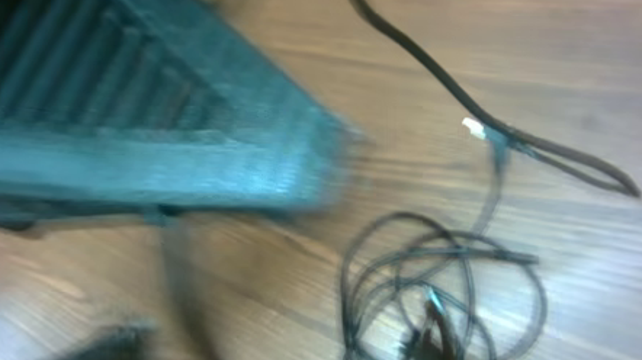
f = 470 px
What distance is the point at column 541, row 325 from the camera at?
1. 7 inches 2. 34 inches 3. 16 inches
3.
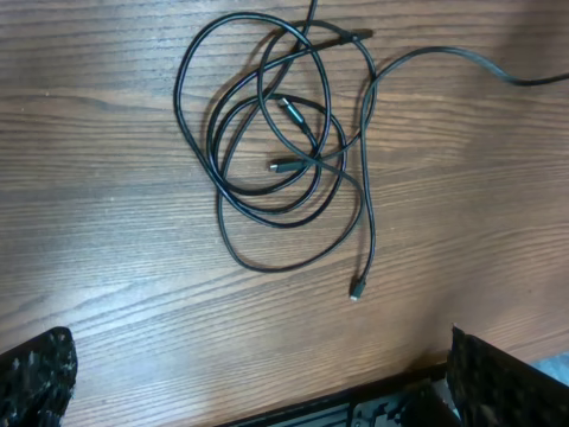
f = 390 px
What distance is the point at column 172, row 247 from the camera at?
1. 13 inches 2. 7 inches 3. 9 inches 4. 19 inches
1.
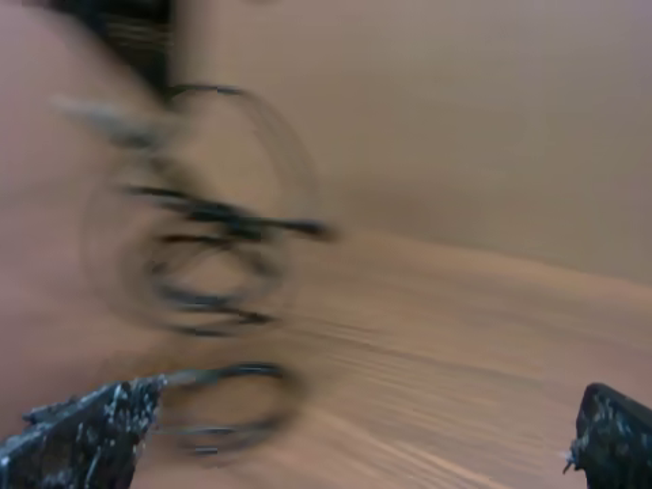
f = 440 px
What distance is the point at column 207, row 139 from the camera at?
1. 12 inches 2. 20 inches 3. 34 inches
3.
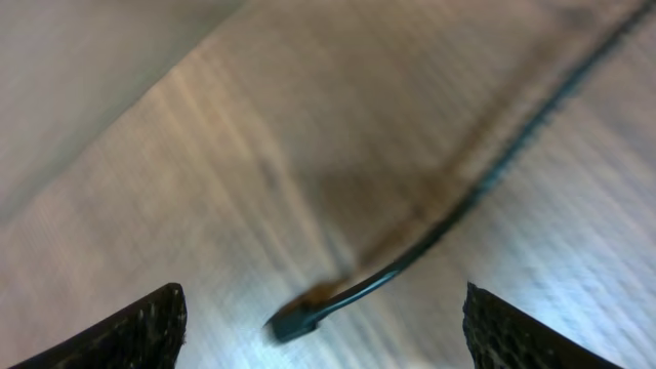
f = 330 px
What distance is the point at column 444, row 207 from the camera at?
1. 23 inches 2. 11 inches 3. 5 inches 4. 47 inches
3.
